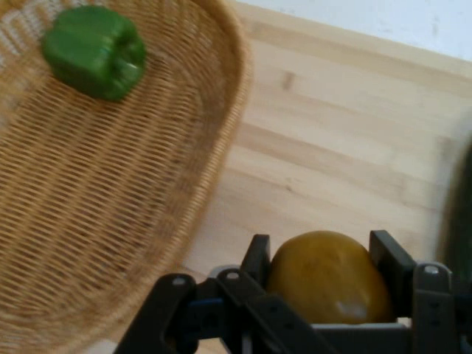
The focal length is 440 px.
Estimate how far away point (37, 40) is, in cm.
42.6
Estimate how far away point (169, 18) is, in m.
0.42
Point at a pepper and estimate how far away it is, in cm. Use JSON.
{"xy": [96, 50], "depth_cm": 36.2}
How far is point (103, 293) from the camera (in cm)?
34.0
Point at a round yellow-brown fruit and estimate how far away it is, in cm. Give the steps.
Pixel: (329, 277)
Edge pixels: (268, 276), (381, 276)
Apparent size = 381 − 268 = 113 px
Real size ≈ 4.0 cm
Distance = focal length × real size / apparent size = 440 × 4.0 / 113 = 15.6 cm
